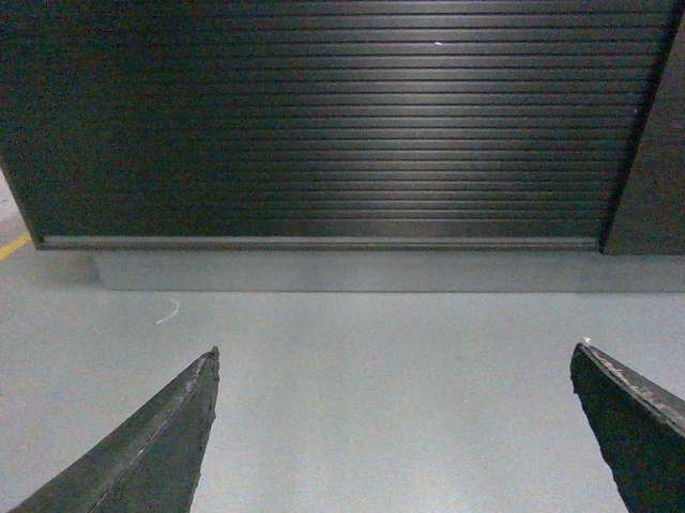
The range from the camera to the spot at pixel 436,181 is 90.2 centimetres.
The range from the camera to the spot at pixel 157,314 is 107.3 centimetres.
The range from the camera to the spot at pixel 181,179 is 91.5 centimetres.
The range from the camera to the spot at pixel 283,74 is 81.0 centimetres.
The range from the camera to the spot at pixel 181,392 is 8.5 centimetres.
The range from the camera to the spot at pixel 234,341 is 97.5 centimetres.
